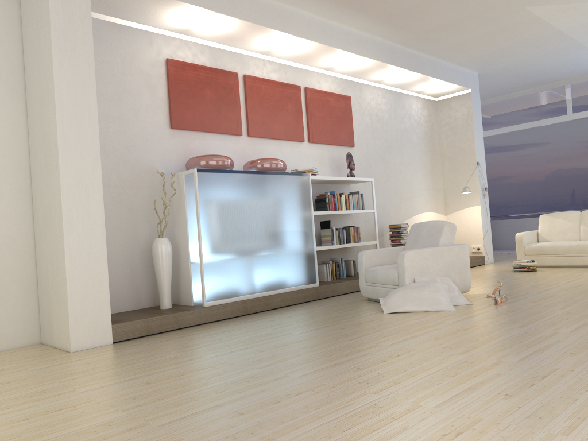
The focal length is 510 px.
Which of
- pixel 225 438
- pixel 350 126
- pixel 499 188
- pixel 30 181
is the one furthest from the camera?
pixel 499 188

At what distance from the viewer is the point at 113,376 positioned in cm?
328

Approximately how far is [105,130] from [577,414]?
4.71 m

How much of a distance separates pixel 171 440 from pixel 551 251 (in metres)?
7.32

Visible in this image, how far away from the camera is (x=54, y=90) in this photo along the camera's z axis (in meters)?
4.19

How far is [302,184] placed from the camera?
6168 mm

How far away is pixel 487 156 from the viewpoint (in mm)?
15481

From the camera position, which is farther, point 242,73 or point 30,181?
point 242,73

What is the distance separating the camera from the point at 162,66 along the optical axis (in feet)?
18.7

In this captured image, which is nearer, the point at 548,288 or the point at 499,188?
the point at 548,288

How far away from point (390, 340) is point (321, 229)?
3390 millimetres

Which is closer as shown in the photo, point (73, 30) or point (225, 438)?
point (225, 438)

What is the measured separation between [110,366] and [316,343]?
1.49m

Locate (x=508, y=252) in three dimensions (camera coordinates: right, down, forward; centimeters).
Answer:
(488, 72, 1158)

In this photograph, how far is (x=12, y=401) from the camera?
290cm

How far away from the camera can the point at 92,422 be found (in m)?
2.46

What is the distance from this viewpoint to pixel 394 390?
2594 millimetres

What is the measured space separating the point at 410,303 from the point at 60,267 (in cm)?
316

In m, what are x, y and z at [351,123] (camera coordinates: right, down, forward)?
(0.89, -1.51, 7.93)

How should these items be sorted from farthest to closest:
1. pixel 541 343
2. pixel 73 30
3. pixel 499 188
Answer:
1. pixel 499 188
2. pixel 73 30
3. pixel 541 343

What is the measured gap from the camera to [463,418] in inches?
85.1

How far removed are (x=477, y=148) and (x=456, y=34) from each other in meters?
2.53

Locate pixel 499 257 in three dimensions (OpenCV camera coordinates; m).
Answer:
(4.33, 0.78, 10.74)
